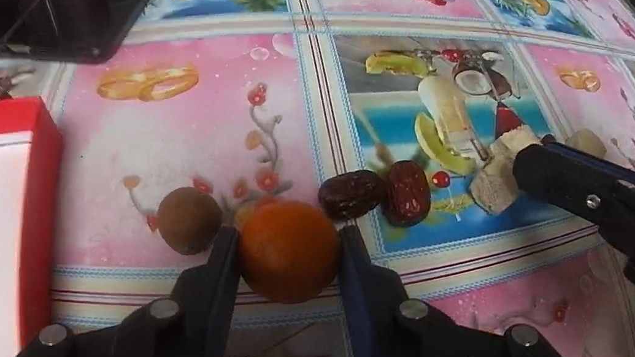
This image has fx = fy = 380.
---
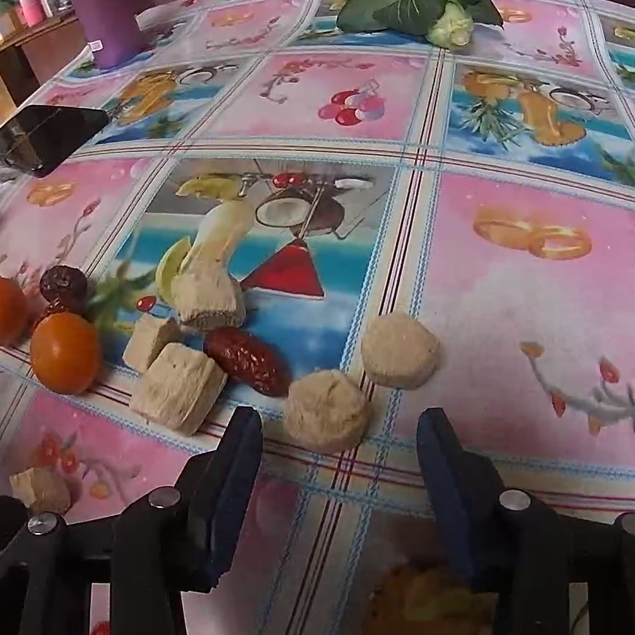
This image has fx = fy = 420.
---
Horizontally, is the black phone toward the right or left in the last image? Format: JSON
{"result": "left"}
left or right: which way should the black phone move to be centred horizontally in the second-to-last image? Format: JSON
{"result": "right"}
